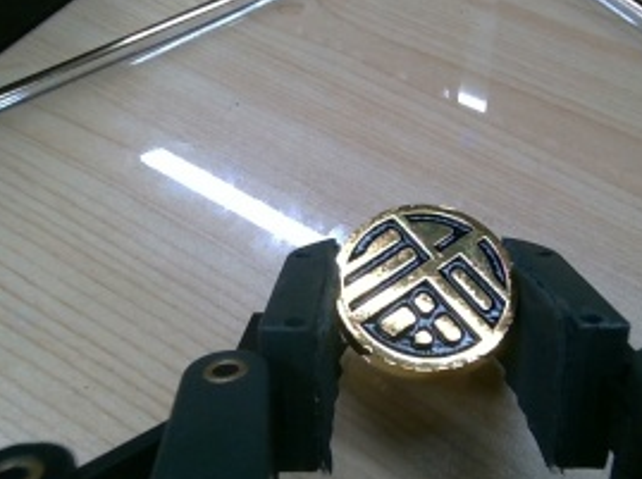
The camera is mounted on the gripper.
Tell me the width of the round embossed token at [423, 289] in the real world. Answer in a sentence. Side to side, the width of the round embossed token at [423, 289] is about 2.9 centimetres.
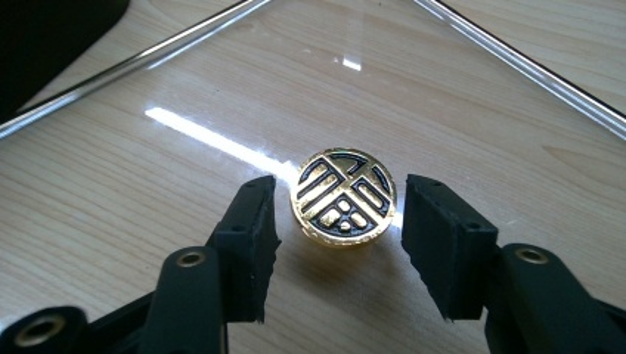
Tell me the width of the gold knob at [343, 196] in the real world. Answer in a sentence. Side to side, the width of the gold knob at [343, 196] is about 3.0 centimetres.
